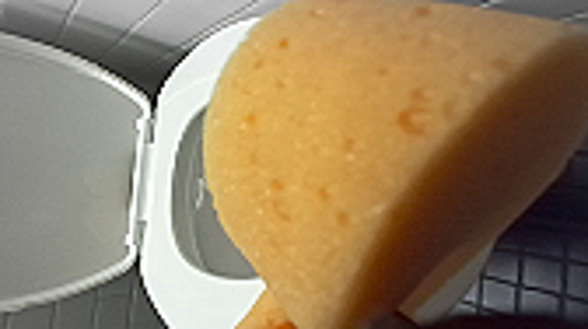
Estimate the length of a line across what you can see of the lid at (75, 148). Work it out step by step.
Physical size ≈ 35.4 cm
Opposite edges: (75, 57), (75, 288)
Apparent size = 288 - 57 = 231 px
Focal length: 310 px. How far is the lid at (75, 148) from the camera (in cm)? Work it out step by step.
Depth = focal length * physical size / apparent size = 310 * 35.4 / 231 = 47.5 cm
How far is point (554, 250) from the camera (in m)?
0.442
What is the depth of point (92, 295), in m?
0.781
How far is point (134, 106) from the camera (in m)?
0.522
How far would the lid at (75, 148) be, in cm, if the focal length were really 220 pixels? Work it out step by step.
Depth = focal length * physical size / apparent size = 220 * 35.4 / 231 = 33.7 cm
